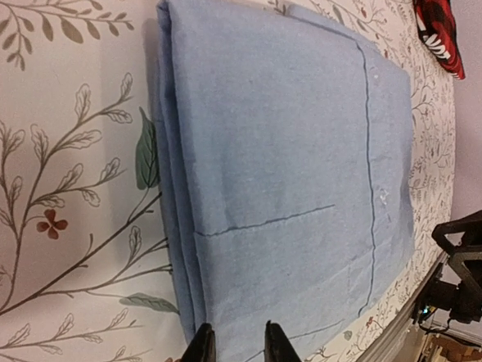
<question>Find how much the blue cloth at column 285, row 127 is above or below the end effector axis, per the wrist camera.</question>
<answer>2.3 inches up.</answer>
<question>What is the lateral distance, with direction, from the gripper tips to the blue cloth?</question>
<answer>0.8 inches to the right.</answer>
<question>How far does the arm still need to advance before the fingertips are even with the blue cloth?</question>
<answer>2.7 inches.</answer>
